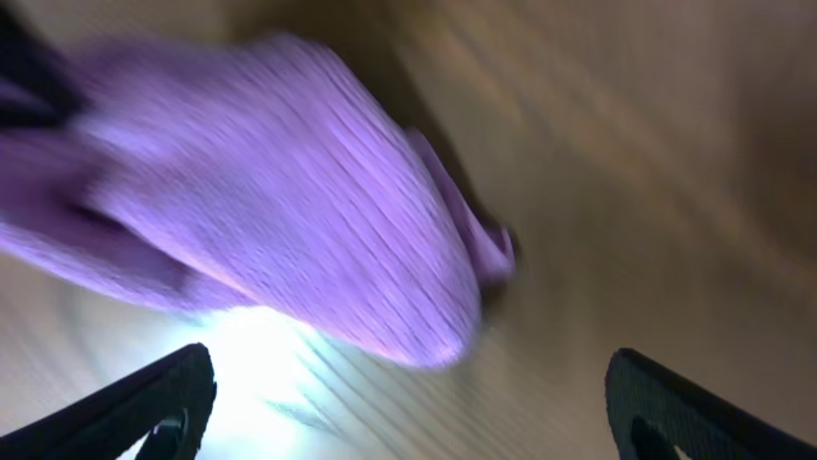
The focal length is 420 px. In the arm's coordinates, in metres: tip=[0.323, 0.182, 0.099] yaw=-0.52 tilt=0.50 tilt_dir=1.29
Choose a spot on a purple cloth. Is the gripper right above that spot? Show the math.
Purple cloth: pixel (285, 206)
Spot straight below the gripper: (431, 317)
Error right in the image ≈ -0.064 m
Error up in the image ≈ 0.050 m
Image right, in the arm's axes = (cos(yaw), sin(yaw)) = (cos(-0.52), sin(-0.52)) = (0.868, -0.497)
Image up, in the arm's axes = (-sin(yaw), cos(yaw)) = (0.497, 0.868)
Move = error right × image right + error up × image up = -0.064 × (0.868, -0.497) + 0.050 × (0.497, 0.868) = (-0.031, 0.075) m
Target = tip + move = (0.323, 0.182) + (-0.031, 0.075) = (0.292, 0.257) m
Length of the move = √((-0.031)² + 0.075²) = 0.081 m
Lined up (within 0.02 m)? 0.081 ≥ 0.02, so no
